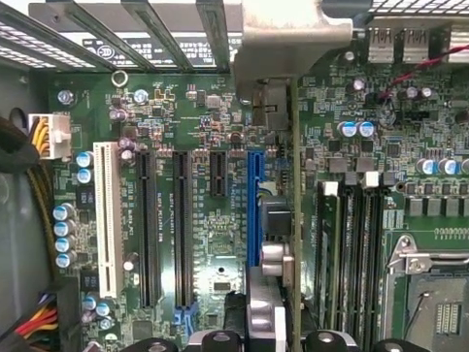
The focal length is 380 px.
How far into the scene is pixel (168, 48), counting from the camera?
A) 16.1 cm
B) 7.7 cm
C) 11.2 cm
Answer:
A) 16.1 cm
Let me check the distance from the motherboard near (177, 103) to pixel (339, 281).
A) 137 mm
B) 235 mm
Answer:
A) 137 mm
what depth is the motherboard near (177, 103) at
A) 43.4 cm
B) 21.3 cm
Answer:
B) 21.3 cm
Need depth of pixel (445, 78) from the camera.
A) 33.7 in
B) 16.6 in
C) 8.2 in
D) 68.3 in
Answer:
C) 8.2 in
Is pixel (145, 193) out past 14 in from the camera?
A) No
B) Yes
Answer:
A) No
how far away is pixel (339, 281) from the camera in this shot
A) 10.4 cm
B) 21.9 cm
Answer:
B) 21.9 cm
